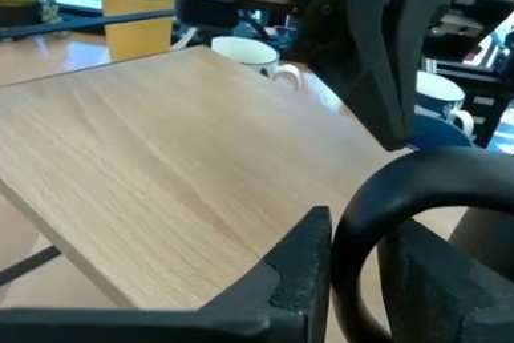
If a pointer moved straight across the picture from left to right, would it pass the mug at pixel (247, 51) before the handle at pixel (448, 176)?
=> Yes.
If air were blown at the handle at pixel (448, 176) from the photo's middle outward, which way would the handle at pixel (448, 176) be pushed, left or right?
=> Right.
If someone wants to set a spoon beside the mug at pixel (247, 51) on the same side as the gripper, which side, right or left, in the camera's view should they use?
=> Right.
